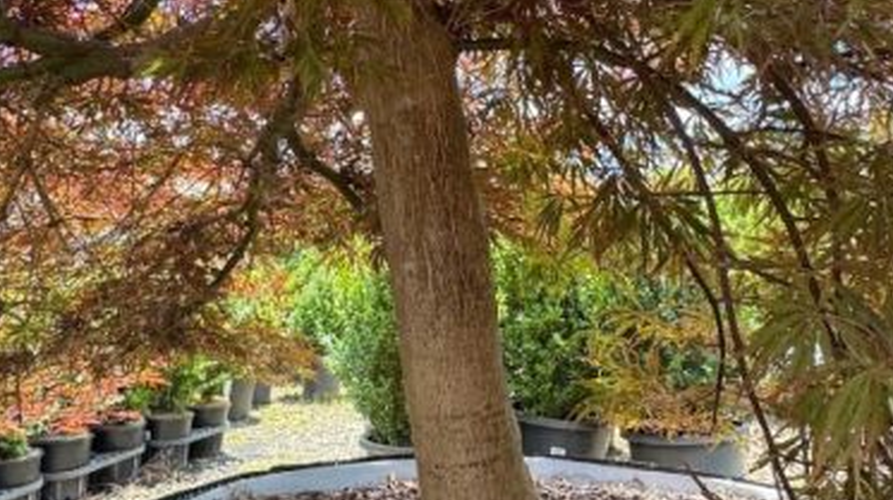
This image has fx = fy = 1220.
Is the camera more than 9 feet away from the black plastic nursery pot located at (690, 453)? (yes/no)
Answer:
yes
Identify the one closer to the camera: pixel (865, 395) or the potted shrub located at (551, 350).
Answer:
pixel (865, 395)
Which lies at a shorter distance from the camera: pixel (860, 245) or pixel (424, 293)?
Answer:
pixel (860, 245)
How far is pixel (432, 345) from me, looking through this camera?
Answer:
7.7 feet
